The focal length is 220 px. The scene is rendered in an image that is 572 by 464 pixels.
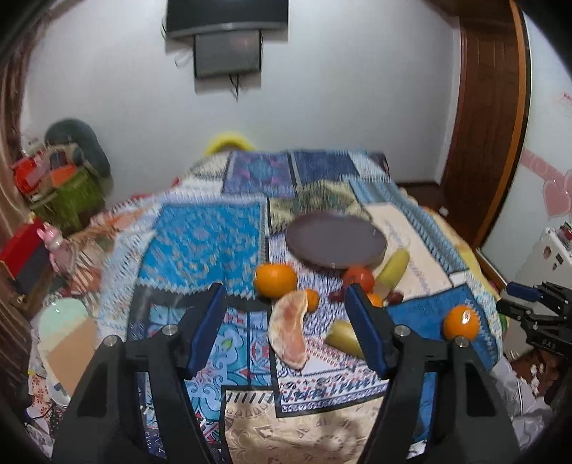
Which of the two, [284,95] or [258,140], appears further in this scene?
[258,140]

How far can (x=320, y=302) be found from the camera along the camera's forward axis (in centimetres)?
30.9

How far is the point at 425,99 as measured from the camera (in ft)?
4.58

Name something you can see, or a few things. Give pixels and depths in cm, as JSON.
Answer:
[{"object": "patchwork-quilted bed", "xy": [200, 235], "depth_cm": 38.7}, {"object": "pink pomelo wedge", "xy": [289, 332], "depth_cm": 24.8}]

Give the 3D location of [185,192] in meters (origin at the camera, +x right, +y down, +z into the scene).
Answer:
(-0.261, -0.097, 0.517)

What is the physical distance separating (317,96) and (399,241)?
1239mm

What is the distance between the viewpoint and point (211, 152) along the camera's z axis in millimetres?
1292

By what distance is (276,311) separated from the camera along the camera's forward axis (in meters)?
0.27

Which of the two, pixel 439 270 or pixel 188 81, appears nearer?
pixel 439 270

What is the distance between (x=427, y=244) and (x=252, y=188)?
1.475ft

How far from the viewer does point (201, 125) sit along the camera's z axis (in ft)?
3.90

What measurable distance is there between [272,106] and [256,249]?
117.6 cm

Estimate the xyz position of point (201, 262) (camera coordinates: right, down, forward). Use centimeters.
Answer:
(-14.2, 5.3, 34.2)

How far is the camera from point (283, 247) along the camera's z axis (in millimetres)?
394

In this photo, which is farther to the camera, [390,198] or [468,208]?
[468,208]

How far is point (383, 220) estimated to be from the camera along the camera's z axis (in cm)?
47.5

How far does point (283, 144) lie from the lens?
1411 millimetres

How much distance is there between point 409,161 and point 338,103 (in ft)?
3.10
